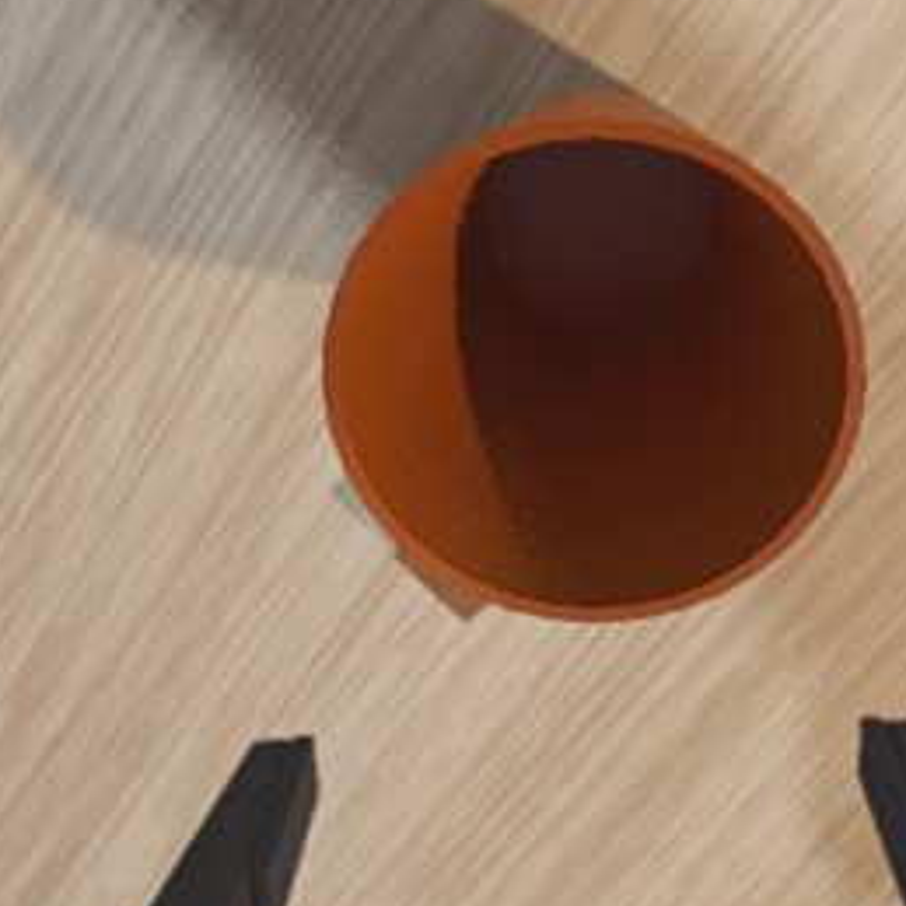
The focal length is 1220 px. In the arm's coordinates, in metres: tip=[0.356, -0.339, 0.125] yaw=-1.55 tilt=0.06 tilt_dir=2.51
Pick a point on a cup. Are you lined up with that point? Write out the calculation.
Cup: at (592, 365)
Going straight down, the gripper lands at: (600, 228)
Offset right in the picture ≈ -0.002 m
Offset up in the picture ≈ -0.028 m
Picture right, in the arm's axes = (cos(yaw), sin(yaw)) = (cos(-1.55), sin(-1.55)) = (0.021, -1.000)
Picture up, in the arm's axes = (-sin(yaw), cos(yaw)) = (1.000, 0.021)
Move = offset right · picture right + offset up · picture up = -0.002 · (0.021, -1.000) + (-0.028) · (1.000, 0.021) = (-0.028, 0.001) m
Target = tip + move = (0.356, -0.339) + (-0.028, 0.001) = (0.328, -0.338) m
Distance to move = √((-0.028)² + 0.001²) = 0.028 m
Lined up (within 0.02 m)? 0.028 ≥ 0.02, so no
